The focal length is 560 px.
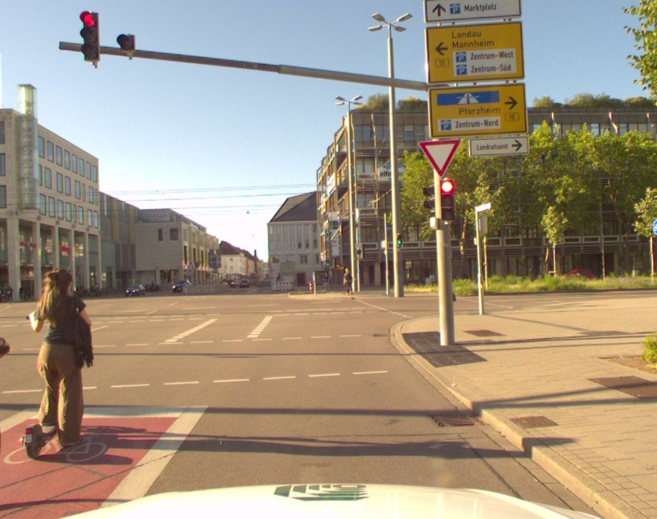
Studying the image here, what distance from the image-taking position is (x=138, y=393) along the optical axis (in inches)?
279

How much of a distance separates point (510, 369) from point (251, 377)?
3.76 meters

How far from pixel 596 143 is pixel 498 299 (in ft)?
121

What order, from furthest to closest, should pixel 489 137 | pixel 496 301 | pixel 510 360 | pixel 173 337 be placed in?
1. pixel 496 301
2. pixel 173 337
3. pixel 489 137
4. pixel 510 360

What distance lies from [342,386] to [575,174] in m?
56.9

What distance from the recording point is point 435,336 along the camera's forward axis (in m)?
12.9

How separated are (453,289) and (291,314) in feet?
43.0

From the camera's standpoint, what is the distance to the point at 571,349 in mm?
9558

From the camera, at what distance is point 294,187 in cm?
3462

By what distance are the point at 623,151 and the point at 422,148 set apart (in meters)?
54.5

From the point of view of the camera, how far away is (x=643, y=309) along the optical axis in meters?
17.3

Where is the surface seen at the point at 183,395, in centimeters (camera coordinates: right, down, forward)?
(-183, 170, 705)

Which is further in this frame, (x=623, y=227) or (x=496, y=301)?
(x=623, y=227)

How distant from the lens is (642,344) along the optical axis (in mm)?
8311

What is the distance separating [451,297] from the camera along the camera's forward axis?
2769 centimetres

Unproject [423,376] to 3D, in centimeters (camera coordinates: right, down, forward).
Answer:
(136, 167, 813)

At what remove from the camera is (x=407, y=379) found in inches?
312

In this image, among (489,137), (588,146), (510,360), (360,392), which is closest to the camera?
(360,392)

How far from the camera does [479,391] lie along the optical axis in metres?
6.86

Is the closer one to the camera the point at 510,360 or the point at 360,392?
the point at 360,392

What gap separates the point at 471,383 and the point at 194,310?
18.3 m

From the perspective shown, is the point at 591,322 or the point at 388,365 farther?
the point at 591,322

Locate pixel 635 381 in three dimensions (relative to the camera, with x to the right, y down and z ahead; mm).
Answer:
(3717, 1466, 6883)
